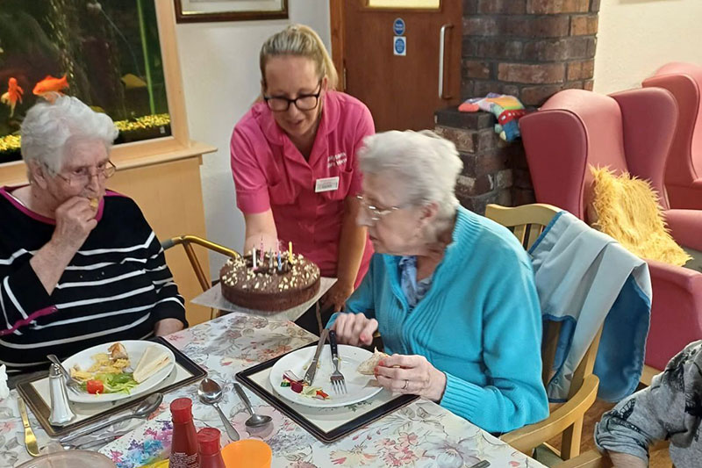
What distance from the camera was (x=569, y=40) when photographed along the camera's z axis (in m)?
2.78

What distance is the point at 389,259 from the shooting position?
1.49 m

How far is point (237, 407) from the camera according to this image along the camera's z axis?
3.94 feet

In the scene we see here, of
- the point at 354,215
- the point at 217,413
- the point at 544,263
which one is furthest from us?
the point at 354,215

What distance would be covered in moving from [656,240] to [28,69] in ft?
8.75

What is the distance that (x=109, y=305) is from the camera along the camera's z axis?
5.42 feet

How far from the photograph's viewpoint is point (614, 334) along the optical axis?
1.39 m

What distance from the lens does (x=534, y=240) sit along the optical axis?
5.57ft

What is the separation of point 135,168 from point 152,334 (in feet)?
3.86

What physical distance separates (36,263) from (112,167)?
33 cm

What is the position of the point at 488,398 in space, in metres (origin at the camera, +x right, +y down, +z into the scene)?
(0.28, 0.34, 1.25)

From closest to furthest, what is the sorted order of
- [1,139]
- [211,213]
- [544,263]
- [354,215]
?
[544,263], [354,215], [1,139], [211,213]

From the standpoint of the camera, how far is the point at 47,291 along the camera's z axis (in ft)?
5.05

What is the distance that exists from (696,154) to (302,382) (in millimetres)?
3128

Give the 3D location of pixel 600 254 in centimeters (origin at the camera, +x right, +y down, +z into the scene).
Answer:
(55, 4, 134)

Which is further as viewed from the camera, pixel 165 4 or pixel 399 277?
pixel 165 4

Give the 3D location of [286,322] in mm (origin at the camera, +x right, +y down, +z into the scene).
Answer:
(-167, 229, 1577)

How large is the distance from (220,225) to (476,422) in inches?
101

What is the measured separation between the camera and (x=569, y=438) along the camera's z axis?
151 cm

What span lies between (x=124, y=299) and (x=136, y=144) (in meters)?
1.23

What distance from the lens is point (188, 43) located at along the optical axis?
320 centimetres

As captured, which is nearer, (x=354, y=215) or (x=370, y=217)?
(x=370, y=217)

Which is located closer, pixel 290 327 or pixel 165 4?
pixel 290 327
